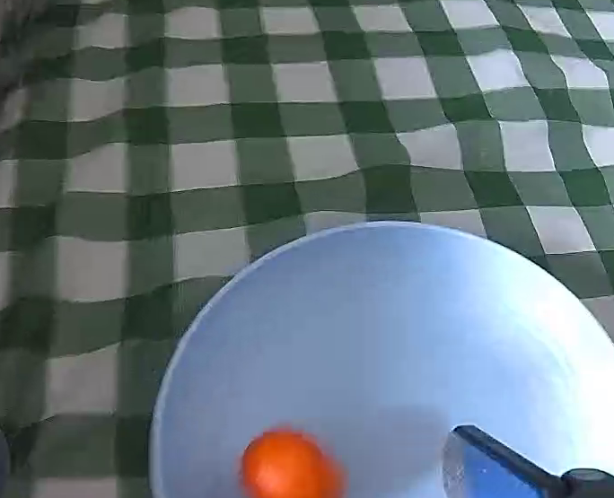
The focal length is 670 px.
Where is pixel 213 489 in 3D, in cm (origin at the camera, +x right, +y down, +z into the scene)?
(-3.2, 8.6, 22.7)

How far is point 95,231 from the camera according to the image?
304 mm

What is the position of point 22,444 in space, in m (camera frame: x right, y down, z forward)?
(-0.112, 0.078, 0.240)

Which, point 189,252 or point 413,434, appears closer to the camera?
point 413,434

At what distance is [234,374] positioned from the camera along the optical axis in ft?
0.838

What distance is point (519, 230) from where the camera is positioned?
1.090ft

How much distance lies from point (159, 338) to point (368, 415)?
0.093m

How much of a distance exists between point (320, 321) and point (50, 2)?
29.3 centimetres

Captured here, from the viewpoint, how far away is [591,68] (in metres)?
0.408

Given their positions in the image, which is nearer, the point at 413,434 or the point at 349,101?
the point at 413,434

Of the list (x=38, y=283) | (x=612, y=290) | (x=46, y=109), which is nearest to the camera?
(x=38, y=283)

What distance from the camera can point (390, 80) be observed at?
0.385 meters

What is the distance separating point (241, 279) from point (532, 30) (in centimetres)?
28.9

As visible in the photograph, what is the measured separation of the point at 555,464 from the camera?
25.4 centimetres

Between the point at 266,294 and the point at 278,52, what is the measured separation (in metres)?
0.181

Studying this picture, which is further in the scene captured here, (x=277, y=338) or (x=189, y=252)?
(x=189, y=252)

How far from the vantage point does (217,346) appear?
25.5cm

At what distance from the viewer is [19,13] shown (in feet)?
1.266

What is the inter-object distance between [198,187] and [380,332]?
0.116 meters

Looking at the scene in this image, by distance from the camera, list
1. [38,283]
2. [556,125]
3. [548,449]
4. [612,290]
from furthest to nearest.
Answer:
[556,125]
[612,290]
[38,283]
[548,449]

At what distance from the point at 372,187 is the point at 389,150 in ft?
0.096

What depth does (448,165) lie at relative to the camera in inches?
13.85

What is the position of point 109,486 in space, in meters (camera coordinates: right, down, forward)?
(-0.074, 0.092, 0.237)
